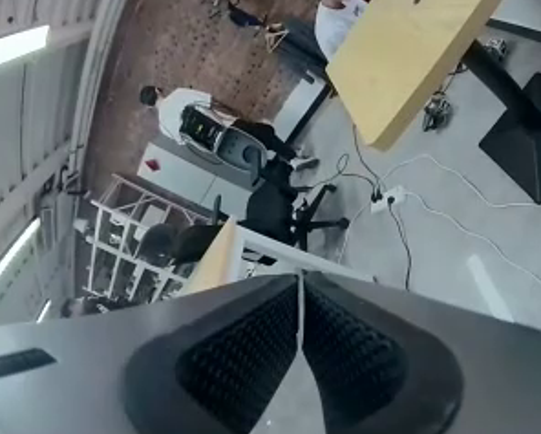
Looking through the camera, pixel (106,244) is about 457.6 centimeters away.
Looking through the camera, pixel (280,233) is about 155.2 centimeters away.
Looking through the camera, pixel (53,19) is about 202.1 centimeters away.
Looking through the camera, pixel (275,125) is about 344.0 centimeters away.
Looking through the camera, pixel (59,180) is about 398.4 centimeters away.
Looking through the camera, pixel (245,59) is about 287.2 centimeters away.
